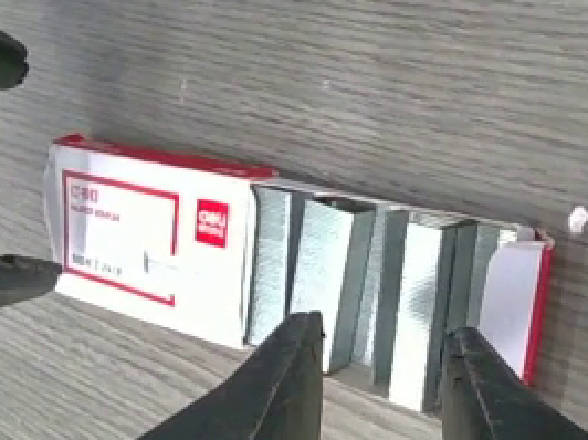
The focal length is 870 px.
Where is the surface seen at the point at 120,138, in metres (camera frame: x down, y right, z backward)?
(-0.021, -0.044, -0.228)

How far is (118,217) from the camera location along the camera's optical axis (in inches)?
8.41

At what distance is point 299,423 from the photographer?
0.114m

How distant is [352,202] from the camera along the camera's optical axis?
0.176m

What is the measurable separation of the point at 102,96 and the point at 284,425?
150mm

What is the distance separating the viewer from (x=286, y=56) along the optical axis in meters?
0.189

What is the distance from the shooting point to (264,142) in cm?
19.6

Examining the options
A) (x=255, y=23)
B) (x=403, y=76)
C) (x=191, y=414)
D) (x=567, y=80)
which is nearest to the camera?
(x=191, y=414)

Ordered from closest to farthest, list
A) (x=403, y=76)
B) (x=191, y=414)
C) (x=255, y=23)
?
(x=191, y=414) < (x=403, y=76) < (x=255, y=23)

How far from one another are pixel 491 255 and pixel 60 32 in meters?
0.138

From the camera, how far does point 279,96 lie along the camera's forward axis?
19.2 centimetres

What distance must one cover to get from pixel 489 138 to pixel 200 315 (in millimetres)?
78

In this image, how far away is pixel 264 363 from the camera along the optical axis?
120 mm

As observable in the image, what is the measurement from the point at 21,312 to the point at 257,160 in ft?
0.354

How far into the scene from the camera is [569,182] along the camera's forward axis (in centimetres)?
15.1

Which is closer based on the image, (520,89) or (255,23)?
(520,89)

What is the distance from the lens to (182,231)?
0.199 metres

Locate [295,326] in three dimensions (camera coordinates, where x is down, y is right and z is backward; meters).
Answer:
(0.017, 0.000, -0.142)

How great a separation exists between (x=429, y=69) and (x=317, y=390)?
67 mm

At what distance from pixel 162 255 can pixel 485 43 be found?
0.090 m

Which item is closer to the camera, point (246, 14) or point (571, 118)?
point (571, 118)

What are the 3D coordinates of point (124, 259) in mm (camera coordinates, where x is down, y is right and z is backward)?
(10, -40, -214)
